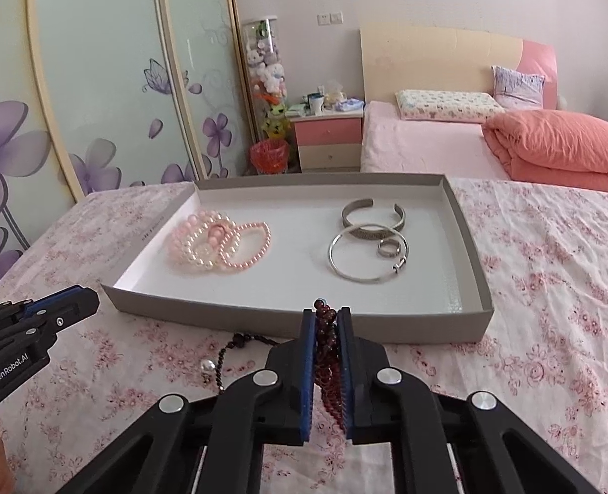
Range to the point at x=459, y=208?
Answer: approx. 26.0 cm
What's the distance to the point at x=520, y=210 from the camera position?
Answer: approx. 29.7 cm
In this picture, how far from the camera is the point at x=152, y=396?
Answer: approx. 18.6 cm
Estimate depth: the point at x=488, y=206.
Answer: approx. 31.3 cm
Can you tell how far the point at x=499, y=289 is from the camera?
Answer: approx. 21.6 cm
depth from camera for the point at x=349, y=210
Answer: approx. 33.1 cm
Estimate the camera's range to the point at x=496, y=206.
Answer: approx. 31.2 cm
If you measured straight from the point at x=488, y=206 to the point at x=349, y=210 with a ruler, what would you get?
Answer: approx. 17.0 cm
